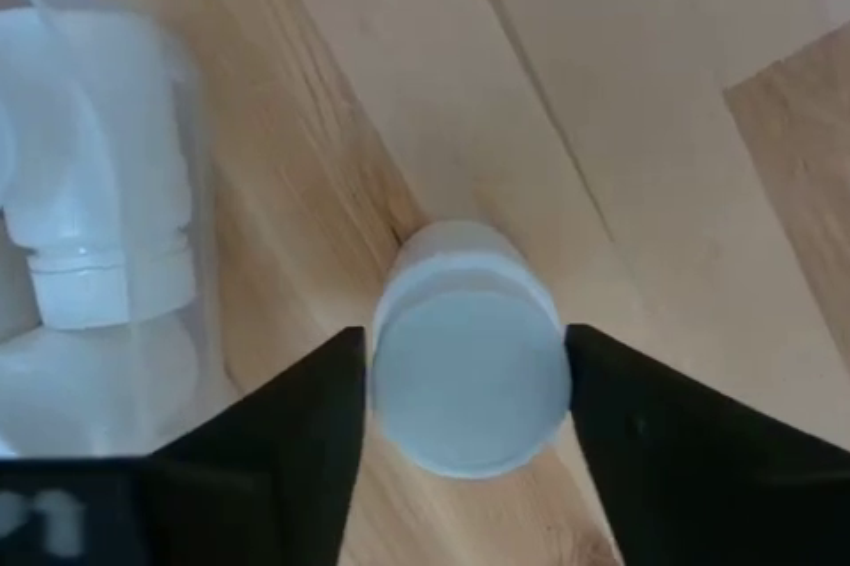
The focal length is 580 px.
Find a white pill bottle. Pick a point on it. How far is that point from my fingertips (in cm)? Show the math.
Where the fingertips would meet: at (472, 353), depth: about 11.0 cm
White pill bottle: at (467, 362), depth: about 10.0 cm
Ahead = object depth - fingertip depth = 10.0 - 11.0 = -1.0 cm
Right of the fingertips: about -0.2 cm
Down from the fingertips: about 0.0 cm
Total distance = sqrt(ahead^2 + right^2 + down^2) = sqrt((-1.0)^2 + (-0.2)^2 + 0.0^2) = 1.0 cm
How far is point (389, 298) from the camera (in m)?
0.114
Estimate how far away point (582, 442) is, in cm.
9.7
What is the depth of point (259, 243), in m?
0.169
